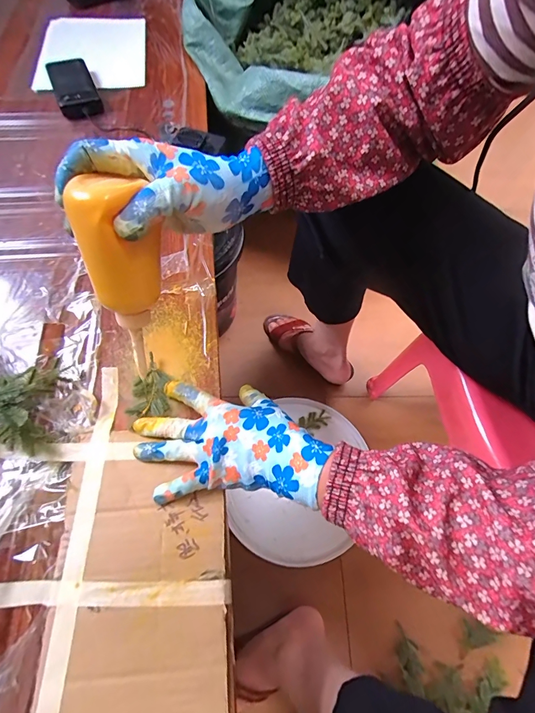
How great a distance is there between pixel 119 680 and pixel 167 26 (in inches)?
42.85

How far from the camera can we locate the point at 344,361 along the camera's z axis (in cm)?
68.4

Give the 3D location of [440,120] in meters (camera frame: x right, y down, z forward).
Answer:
(0.146, -0.200, 0.300)

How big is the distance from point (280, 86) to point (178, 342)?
1.662 feet

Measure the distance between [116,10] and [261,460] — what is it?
3.345 feet

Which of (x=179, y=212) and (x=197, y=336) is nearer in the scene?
(x=179, y=212)

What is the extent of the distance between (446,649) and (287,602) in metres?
0.274

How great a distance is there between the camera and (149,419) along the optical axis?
0.369 metres

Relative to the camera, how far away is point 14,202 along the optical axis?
53.3 centimetres

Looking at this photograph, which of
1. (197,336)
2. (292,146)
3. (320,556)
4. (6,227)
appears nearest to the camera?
(292,146)

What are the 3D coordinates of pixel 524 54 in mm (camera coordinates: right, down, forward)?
(172, -202, 238)

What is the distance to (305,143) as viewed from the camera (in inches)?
11.61

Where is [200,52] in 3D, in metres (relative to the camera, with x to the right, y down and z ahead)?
(-0.136, -0.617, 0.721)

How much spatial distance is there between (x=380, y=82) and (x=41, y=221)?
472 millimetres

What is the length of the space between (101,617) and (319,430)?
48.5 centimetres

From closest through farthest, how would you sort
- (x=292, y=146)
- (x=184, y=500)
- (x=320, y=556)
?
(x=292, y=146), (x=184, y=500), (x=320, y=556)

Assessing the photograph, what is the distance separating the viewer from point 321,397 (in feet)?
2.562

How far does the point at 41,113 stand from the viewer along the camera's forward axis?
0.615 meters

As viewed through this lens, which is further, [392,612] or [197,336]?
[392,612]

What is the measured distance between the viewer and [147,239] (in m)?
0.268

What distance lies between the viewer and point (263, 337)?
2.808 feet

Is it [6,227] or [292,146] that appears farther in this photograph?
[6,227]

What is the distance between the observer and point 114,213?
24.6 centimetres
